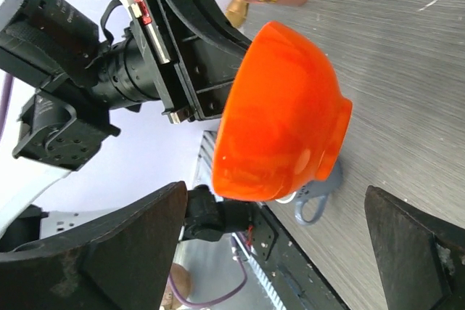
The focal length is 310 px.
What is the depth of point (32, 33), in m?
0.219
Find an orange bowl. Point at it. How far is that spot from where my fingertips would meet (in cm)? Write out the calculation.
Where the fingertips would meet: pixel (273, 189), depth ~ 14.9 cm
Orange bowl: pixel (287, 108), depth ~ 14.7 cm
Forward = object depth - fingertip depth = 14.7 - 14.9 = -0.2 cm
Right of the fingertips ~ 0.7 cm
Down from the fingertips ~ -3.8 cm
Total distance = sqrt(forward**2 + right**2 + down**2) = sqrt((-0.2)**2 + 0.7**2 + (-3.8)**2) = 3.9 cm
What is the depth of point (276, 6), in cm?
58.5
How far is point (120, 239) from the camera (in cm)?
8.8
